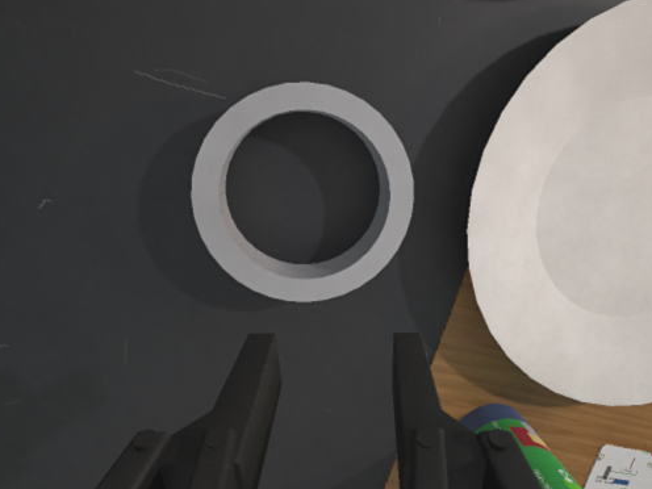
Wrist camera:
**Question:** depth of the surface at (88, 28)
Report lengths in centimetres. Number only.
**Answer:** 20.2

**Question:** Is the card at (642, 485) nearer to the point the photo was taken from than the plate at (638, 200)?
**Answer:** No

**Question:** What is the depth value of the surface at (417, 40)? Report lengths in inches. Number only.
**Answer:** 8.4

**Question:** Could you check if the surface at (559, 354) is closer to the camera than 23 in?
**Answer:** Yes

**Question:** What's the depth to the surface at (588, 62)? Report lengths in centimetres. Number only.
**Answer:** 20.4

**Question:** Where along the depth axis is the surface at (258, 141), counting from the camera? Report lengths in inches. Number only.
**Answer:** 8.6

